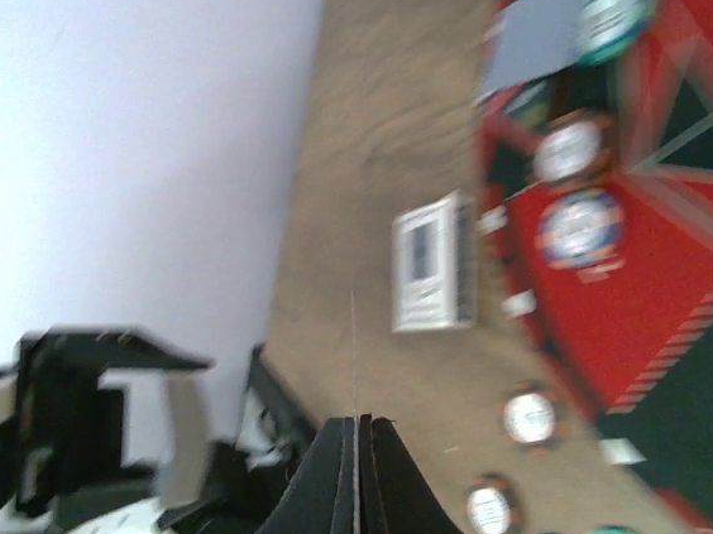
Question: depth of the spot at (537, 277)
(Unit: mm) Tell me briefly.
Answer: 286 millimeters from the camera.

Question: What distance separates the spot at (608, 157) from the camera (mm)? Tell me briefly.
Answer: The camera is 237 millimeters from the spot at (608, 157).

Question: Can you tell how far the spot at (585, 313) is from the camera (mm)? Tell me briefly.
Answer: I'd say 256 millimeters.

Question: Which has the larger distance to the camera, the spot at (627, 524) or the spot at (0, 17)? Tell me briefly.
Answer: That's the spot at (0, 17).

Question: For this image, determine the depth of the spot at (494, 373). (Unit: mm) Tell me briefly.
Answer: Approximately 312 millimeters.

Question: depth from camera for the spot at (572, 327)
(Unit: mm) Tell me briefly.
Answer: 263 millimeters or so.

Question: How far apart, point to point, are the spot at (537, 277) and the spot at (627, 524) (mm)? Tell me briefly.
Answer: Roughly 129 millimeters.

